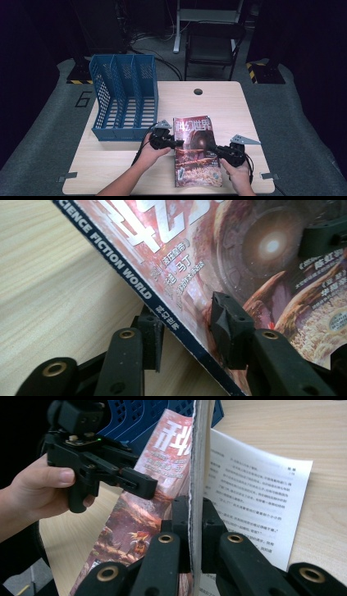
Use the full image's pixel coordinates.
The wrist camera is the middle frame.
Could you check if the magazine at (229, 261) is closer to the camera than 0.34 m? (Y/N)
Y.
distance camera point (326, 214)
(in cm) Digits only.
13.5
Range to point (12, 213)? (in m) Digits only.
0.188
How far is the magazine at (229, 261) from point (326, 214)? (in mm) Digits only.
79
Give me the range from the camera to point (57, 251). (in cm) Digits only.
18.1
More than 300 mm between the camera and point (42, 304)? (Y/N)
N.
